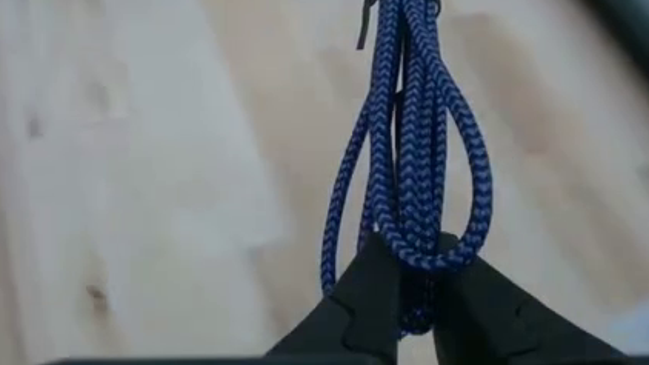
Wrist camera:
distance from camera to the spot at (x=591, y=159) in centimeters?
24.7 cm.

How much distance separates the camera from the spot at (x=475, y=307) in centimeters?
7.1 cm.

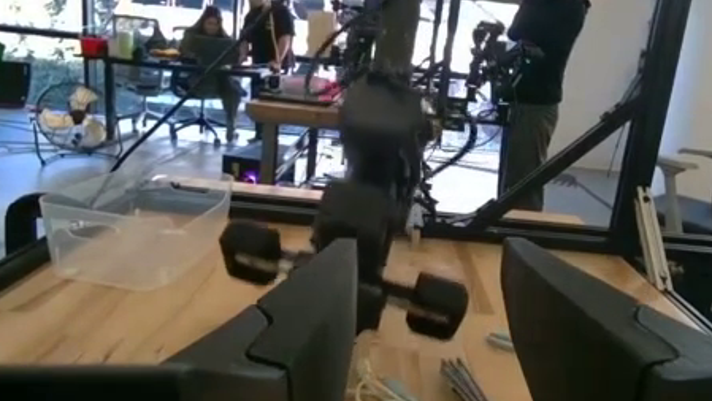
distance from camera to the spot at (x=579, y=78) in centimeters?
367.6 cm.

How much distance separates the camera from the spot at (x=203, y=244) in centimeters?
61.4 cm.

